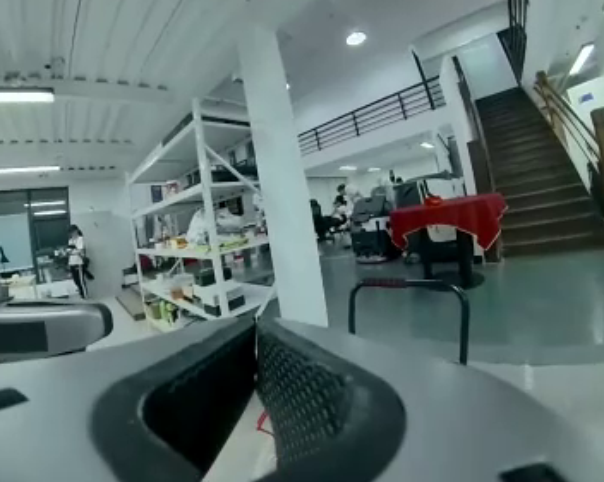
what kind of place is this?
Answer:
it looks like a workshop or lab-type space indoors with a smooth, greenish-grey floor.
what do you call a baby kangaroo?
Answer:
a joey
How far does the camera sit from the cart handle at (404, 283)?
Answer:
I'd say 3.4 feet.
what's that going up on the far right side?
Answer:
a staircase
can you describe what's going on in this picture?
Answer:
it's a wide, slightly warped view of a big indoor space, with parts of a gripper filling the bottom. there are cluttered white shelves beside a white pillar, a cloth-covered table, and stairs going up on the right. a person stands off to the left and there's more clutter in the back.
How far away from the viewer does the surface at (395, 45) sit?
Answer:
Estimated at 19.2 feet.
